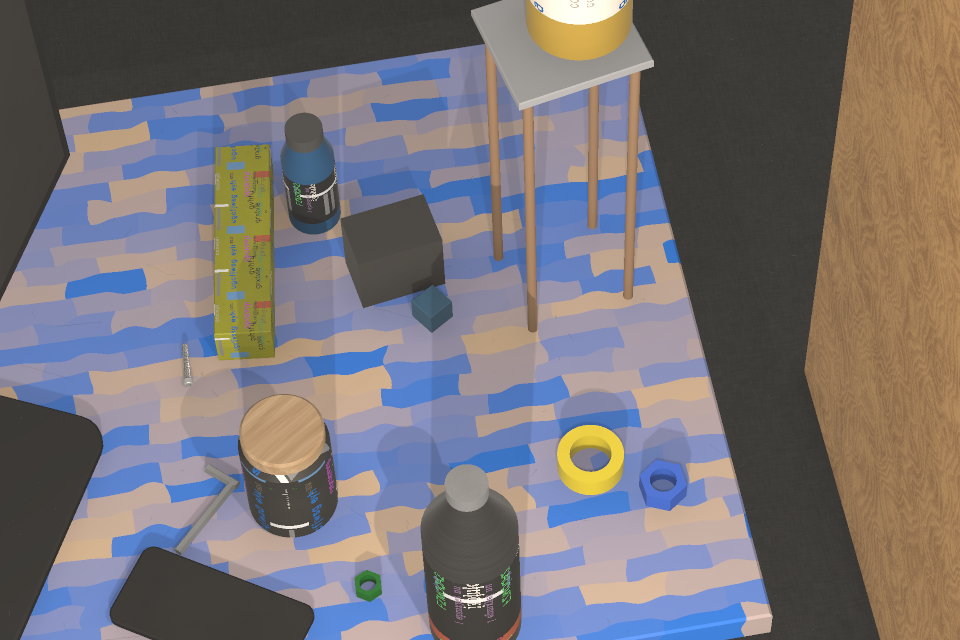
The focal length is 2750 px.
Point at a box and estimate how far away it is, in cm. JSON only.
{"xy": [244, 253], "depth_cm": 218.6}
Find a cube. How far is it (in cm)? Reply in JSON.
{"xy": [432, 308], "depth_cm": 217.1}
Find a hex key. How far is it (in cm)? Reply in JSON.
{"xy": [211, 508], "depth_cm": 209.7}
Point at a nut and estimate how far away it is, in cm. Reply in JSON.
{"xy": [367, 578], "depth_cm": 206.2}
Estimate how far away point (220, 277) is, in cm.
217.4
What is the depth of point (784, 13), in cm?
317.9
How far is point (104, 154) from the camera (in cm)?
229.2
